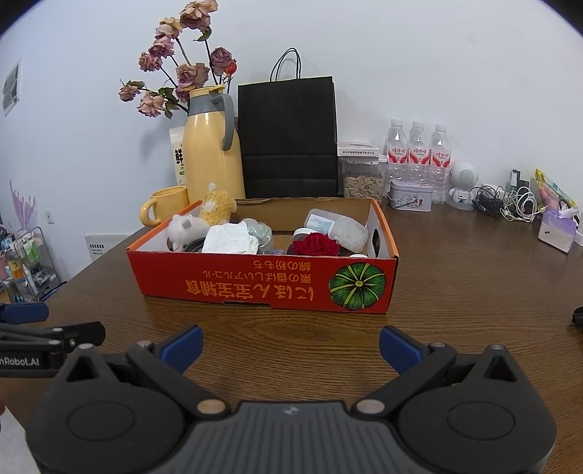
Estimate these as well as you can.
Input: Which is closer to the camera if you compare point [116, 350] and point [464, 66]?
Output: Point [116, 350].
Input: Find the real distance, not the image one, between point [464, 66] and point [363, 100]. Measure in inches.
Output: 13.4 in.
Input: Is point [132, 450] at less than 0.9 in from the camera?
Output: No.
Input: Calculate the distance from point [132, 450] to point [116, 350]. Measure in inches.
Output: 10.8 in.
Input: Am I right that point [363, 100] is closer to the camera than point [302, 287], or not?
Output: No.
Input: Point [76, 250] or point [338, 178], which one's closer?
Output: Point [338, 178].
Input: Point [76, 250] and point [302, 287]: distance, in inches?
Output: 59.5 in.
